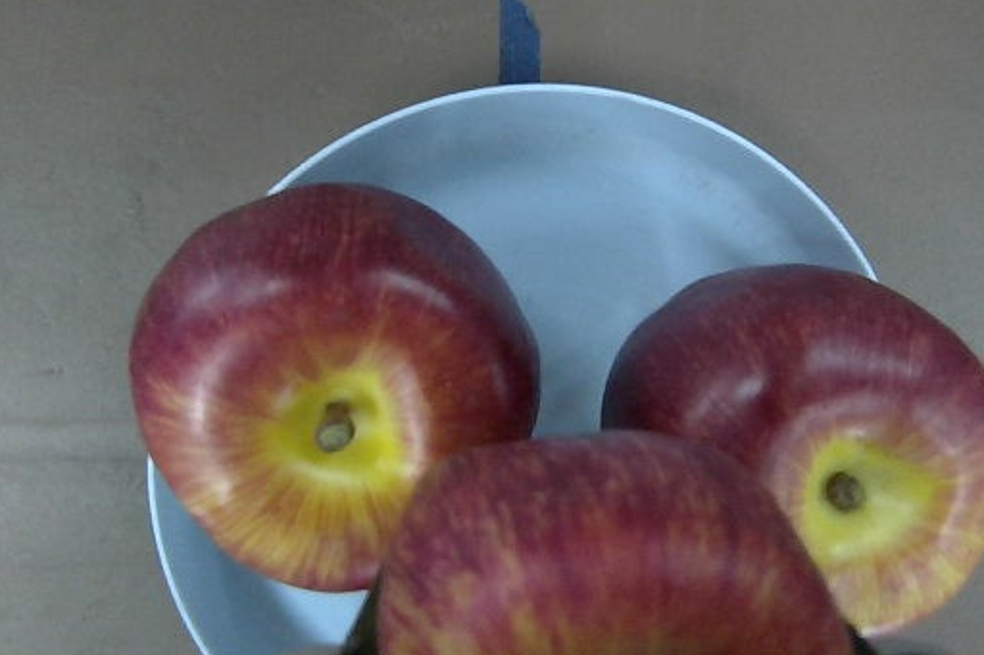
The gap from the gripper tips to the apple at pixel (331,339) is around 64 mm.
Looking down the gripper's axis, the fingertips are behind the plate at pixel (604,198) by 62 mm.
Laterally, the plate at pixel (604,198) lies away from the gripper tips by 8 mm right.
